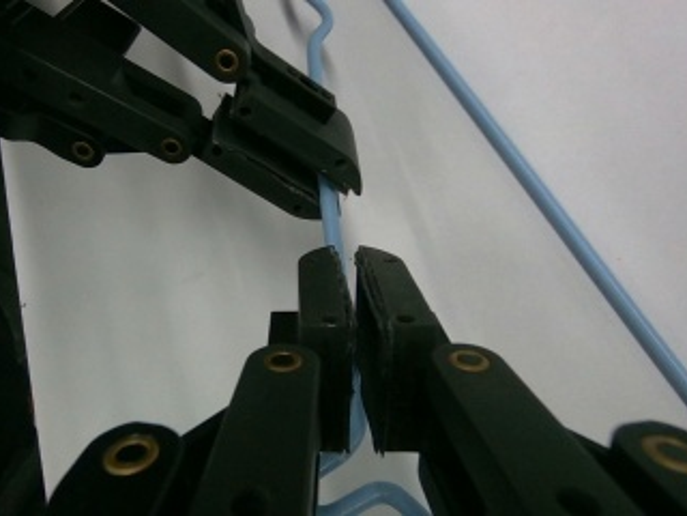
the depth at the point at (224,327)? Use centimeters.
16.0 cm.
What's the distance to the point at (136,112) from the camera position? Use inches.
4.2 in.
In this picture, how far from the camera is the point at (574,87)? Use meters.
0.168 m.
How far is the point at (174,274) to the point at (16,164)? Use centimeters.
9.3 cm.
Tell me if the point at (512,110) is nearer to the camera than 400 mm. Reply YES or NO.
YES.
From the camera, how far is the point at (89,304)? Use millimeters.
168 mm.
